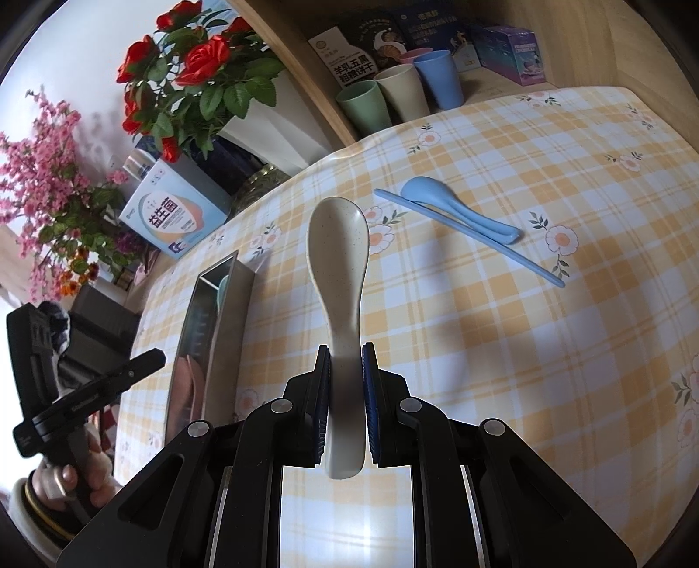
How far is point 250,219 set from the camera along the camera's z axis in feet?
1.482

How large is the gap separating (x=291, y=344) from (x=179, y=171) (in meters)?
0.502

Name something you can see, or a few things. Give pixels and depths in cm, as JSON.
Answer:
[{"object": "cream spoon", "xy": [339, 245], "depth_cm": 13.9}, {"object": "blue spoon", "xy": [455, 206], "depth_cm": 22.3}, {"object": "blue chopstick", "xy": [503, 249], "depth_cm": 18.5}, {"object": "steel tray", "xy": [210, 315], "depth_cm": 35.4}]

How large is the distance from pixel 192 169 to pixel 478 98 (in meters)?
0.623

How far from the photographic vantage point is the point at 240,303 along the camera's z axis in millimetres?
308

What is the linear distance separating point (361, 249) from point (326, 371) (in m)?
0.067

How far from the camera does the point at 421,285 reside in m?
0.213

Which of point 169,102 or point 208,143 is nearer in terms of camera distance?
point 169,102

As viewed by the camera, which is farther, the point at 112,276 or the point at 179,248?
the point at 112,276

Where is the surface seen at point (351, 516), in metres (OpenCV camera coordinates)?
(0.005, 0.160, 0.141)

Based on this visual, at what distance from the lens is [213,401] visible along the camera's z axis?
0.226 meters

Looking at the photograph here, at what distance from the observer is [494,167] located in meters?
0.232

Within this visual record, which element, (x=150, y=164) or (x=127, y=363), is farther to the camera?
(x=150, y=164)

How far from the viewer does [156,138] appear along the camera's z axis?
260mm

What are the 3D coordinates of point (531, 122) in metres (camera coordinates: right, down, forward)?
(0.240, -0.216, 0.234)

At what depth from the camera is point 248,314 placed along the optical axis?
0.313 meters

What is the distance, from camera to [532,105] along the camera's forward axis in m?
0.245

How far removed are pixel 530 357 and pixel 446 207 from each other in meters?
0.150
